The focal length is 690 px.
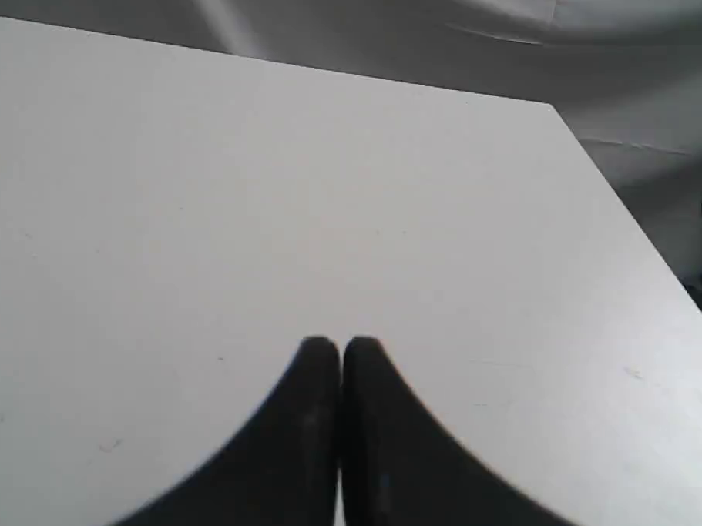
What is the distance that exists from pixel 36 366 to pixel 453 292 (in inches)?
9.54

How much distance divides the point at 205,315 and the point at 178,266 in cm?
4.2

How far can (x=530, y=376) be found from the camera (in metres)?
0.391

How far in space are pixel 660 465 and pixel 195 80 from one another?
450mm

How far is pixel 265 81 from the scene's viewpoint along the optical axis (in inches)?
24.33

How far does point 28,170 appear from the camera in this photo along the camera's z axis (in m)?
0.425

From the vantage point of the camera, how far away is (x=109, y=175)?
443 millimetres

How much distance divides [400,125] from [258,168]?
170 mm

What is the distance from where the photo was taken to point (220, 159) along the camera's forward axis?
1.616 ft

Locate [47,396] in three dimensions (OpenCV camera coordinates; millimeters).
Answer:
(-132, 58, 300)

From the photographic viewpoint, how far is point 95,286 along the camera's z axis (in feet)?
1.181

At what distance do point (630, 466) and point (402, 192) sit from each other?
24.8 cm

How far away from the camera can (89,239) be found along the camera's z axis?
0.388 meters

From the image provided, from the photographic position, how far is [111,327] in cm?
34.0

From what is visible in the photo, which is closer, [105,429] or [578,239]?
[105,429]

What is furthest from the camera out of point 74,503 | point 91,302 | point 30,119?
point 30,119

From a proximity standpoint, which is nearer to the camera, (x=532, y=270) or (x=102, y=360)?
(x=102, y=360)

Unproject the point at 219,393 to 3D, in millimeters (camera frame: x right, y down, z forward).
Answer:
(-62, 61, 325)

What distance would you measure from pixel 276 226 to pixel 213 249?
50 millimetres

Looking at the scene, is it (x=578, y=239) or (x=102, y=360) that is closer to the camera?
(x=102, y=360)

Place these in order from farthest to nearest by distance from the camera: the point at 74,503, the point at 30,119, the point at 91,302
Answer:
the point at 30,119, the point at 91,302, the point at 74,503

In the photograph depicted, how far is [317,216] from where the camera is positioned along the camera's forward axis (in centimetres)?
46.6

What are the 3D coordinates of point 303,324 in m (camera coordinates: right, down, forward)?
(-0.026, 0.034, 0.378)
